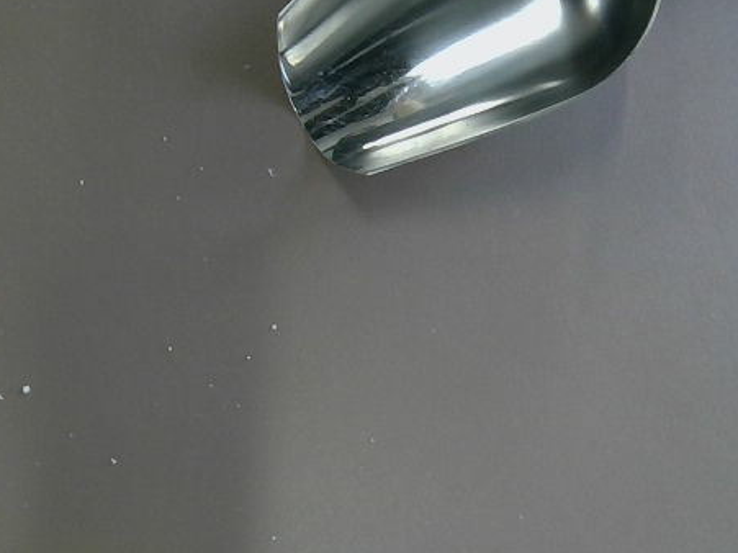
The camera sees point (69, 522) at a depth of 32 cm.
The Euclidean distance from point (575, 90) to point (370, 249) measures 10 cm.
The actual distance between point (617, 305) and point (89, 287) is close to 22 cm.
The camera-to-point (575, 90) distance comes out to 28 cm.
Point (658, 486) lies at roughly 31 cm from the camera.
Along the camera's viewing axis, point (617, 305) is 31 cm out.
